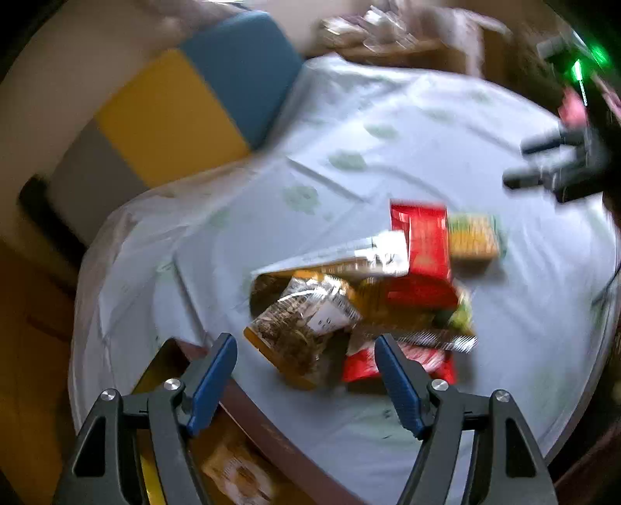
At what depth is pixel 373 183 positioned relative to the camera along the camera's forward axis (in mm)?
275

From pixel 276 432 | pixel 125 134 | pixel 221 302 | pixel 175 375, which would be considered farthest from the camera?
pixel 125 134

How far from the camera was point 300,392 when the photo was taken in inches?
7.37

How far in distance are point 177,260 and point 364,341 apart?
291 mm

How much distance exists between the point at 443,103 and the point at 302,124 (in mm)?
455

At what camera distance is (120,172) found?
1.927 ft

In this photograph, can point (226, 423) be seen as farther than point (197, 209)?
No

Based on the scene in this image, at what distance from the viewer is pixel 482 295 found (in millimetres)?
172

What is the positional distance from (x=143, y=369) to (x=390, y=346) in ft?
1.074

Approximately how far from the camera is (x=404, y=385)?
7.4 centimetres

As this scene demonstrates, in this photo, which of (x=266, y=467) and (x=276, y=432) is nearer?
(x=266, y=467)

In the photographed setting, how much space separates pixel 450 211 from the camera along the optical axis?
0.736 ft

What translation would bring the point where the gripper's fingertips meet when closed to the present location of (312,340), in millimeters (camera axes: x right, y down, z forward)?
(6, 14, 34)

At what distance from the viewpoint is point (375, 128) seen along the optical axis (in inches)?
12.96

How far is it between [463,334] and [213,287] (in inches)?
10.41

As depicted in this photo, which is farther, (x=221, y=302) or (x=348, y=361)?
(x=221, y=302)

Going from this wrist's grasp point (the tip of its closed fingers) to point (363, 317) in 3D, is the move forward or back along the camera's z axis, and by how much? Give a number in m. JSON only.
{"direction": "forward", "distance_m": 0.047}

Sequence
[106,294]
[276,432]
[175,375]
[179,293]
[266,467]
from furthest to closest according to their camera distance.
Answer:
[106,294] > [179,293] > [175,375] > [276,432] > [266,467]

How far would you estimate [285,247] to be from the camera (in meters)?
0.270

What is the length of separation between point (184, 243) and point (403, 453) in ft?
1.250

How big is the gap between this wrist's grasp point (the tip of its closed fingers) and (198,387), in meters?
0.070

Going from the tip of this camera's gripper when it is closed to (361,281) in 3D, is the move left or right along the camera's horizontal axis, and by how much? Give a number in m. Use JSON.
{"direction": "right", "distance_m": 0.044}

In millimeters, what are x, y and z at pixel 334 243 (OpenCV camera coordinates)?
(33, -30, 252)

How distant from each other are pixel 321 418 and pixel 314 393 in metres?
0.024

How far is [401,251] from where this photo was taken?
0.175 m

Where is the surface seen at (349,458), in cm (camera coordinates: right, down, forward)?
(3.7, 15.0, 14.6)

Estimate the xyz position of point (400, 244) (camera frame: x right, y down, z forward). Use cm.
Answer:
(7.7, -2.2, 18.0)
